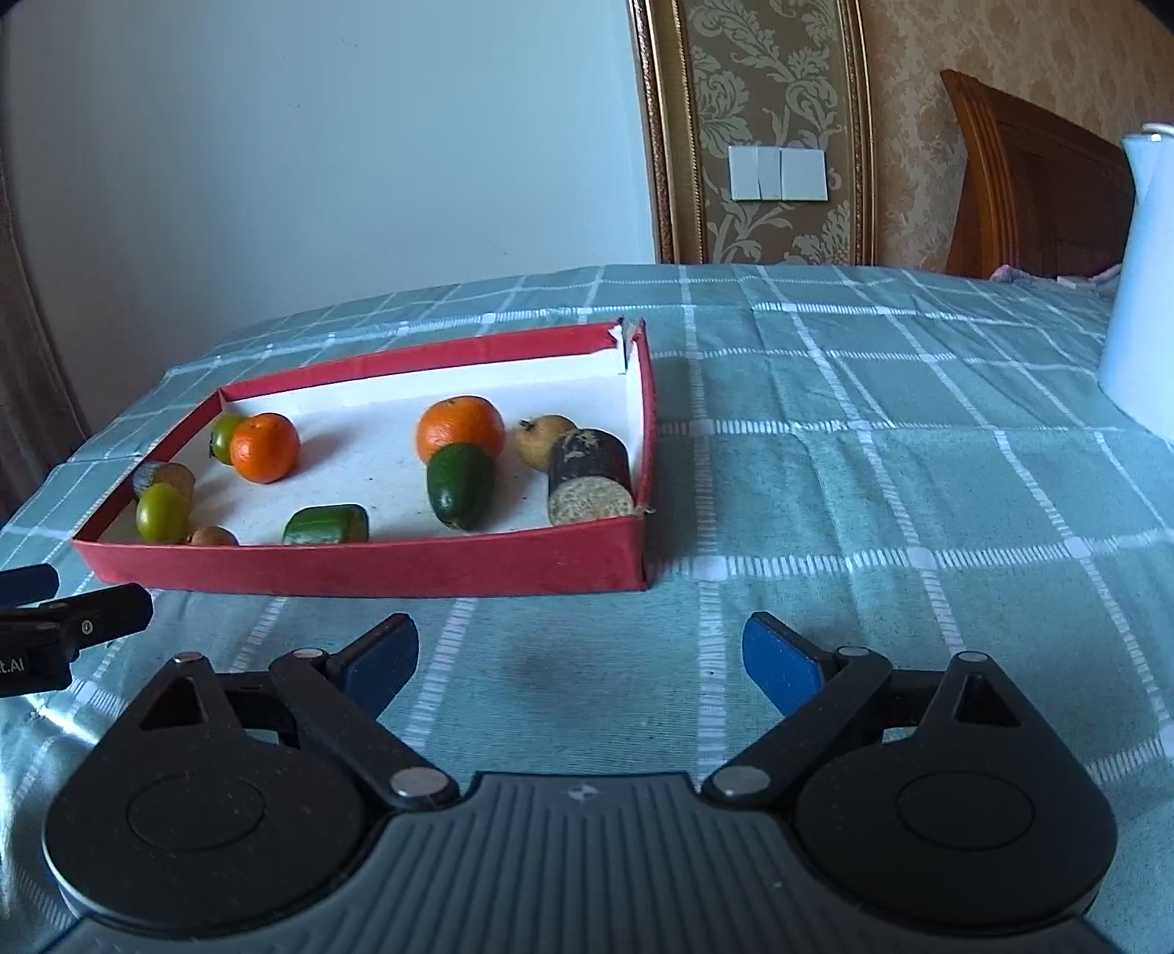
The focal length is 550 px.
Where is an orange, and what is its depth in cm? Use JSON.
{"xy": [467, 419], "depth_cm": 25.8}
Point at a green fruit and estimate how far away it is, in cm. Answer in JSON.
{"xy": [462, 475], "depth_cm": 23.2}
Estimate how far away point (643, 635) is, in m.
0.18
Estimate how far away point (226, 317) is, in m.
0.82
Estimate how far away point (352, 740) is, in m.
0.06
